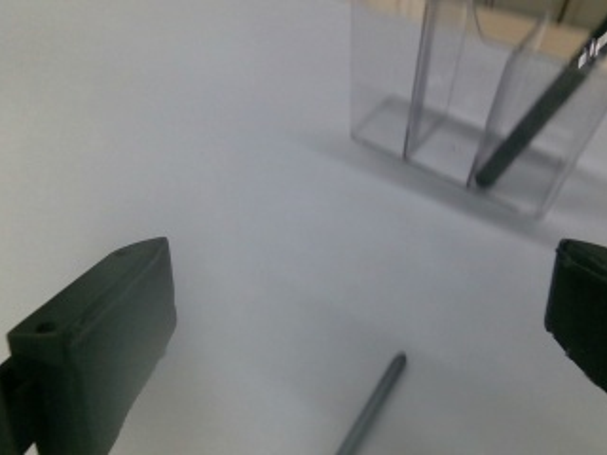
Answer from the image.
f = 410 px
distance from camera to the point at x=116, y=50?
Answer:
0.362 metres
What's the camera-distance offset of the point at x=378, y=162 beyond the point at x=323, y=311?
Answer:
0.061 metres
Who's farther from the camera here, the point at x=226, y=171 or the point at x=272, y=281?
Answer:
the point at x=226, y=171
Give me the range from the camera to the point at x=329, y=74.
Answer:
0.316 metres
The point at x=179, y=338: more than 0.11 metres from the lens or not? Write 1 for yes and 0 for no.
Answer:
1
